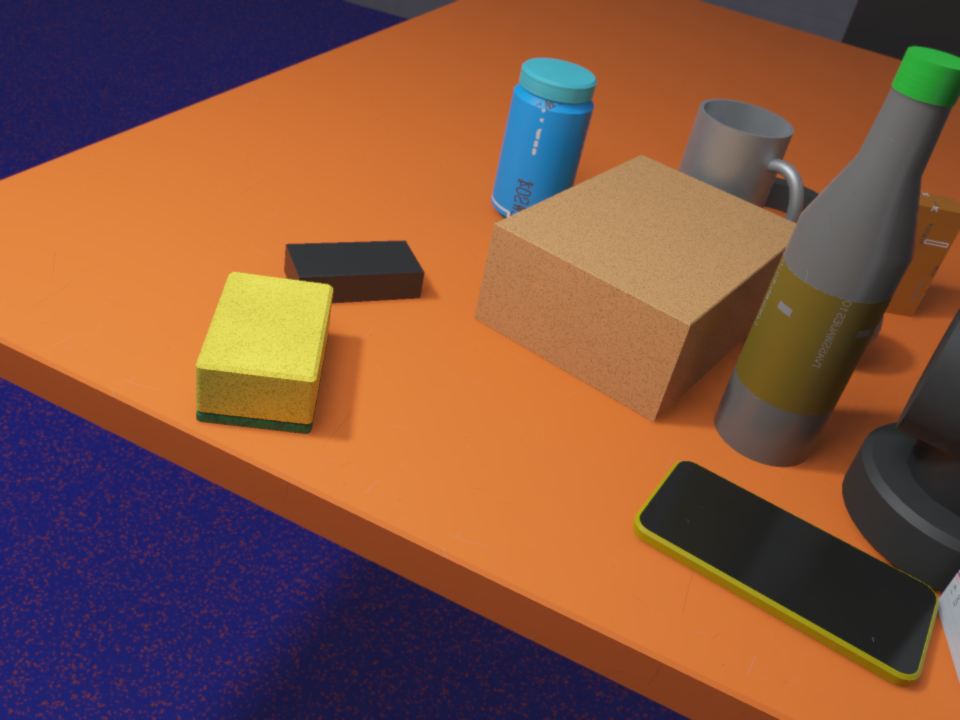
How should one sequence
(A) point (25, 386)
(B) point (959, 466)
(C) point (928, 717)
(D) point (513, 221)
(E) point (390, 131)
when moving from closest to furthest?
(C) point (928, 717) → (B) point (959, 466) → (A) point (25, 386) → (D) point (513, 221) → (E) point (390, 131)

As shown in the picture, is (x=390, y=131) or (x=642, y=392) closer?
(x=642, y=392)

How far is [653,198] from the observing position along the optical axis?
2.070ft

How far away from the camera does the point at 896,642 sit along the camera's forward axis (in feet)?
1.406

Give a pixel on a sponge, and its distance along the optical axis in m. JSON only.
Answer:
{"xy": [264, 354], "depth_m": 0.469}

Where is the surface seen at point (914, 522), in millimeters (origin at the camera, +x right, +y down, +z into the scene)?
(220, 82, 464)

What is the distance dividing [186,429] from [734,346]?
1.194 feet

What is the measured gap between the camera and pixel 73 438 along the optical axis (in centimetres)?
158.3

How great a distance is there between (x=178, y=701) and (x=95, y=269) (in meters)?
0.855

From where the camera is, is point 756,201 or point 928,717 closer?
point 928,717

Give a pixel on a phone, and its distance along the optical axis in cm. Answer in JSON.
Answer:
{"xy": [792, 570], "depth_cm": 45.4}

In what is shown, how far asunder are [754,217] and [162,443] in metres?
0.415

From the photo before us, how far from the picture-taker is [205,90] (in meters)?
2.891

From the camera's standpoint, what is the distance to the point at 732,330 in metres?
0.597

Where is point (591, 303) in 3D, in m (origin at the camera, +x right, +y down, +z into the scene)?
(0.066, -0.033, 0.538)

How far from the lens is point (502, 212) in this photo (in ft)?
2.349

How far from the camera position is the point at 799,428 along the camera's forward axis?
1.690 feet

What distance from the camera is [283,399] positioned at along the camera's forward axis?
1.532ft

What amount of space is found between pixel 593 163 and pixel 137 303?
45.6 centimetres
